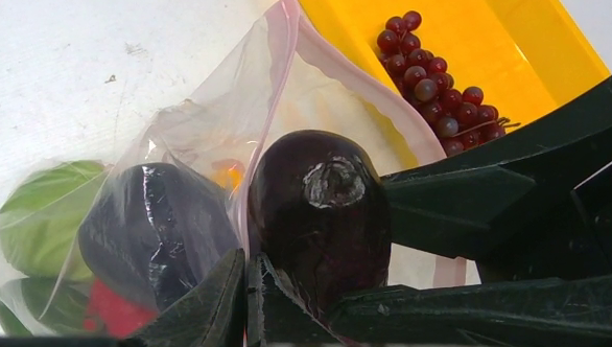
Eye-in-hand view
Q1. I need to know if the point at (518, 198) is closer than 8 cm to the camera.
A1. no

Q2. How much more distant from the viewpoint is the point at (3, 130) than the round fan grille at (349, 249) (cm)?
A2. no round fan grille in view

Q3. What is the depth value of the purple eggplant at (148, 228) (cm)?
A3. 19.9 cm

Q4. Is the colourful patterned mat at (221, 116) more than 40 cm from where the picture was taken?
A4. not in view

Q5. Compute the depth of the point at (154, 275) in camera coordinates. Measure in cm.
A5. 19.6 cm

